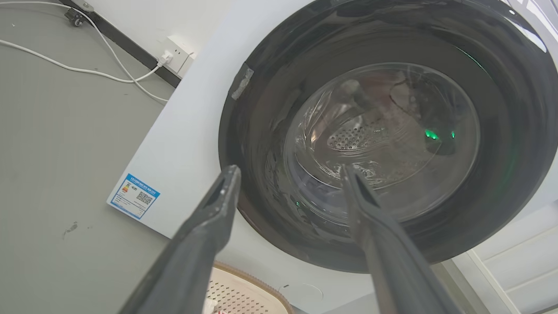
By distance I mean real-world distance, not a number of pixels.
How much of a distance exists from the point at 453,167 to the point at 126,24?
3.769 feet

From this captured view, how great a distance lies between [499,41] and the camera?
28.5cm

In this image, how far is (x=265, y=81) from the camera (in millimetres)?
350

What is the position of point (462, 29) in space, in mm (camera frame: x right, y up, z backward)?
(219, 153, -287)

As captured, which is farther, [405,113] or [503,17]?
[405,113]

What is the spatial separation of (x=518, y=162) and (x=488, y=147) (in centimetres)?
4.9

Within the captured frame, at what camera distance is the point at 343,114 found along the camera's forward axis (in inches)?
17.18

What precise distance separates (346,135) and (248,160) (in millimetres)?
183

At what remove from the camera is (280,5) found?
315 mm

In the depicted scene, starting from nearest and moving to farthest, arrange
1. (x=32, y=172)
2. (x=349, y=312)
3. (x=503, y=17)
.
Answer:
(x=503, y=17), (x=32, y=172), (x=349, y=312)

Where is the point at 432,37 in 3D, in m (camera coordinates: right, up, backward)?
(0.190, 0.149, -0.303)

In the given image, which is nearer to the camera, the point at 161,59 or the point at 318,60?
the point at 318,60

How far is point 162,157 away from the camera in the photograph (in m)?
0.475

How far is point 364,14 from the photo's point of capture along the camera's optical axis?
0.971ft

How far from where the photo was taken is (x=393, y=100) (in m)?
0.408

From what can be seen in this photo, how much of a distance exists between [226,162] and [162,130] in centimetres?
12.6

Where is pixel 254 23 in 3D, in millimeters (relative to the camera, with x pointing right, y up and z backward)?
(-31, 171, -330)

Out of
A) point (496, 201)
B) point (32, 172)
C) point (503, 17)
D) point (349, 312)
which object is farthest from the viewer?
point (349, 312)

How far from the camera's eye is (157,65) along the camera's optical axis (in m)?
1.010

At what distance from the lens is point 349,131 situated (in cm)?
45.8

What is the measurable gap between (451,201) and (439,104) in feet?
0.587

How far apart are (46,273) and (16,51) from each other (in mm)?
637
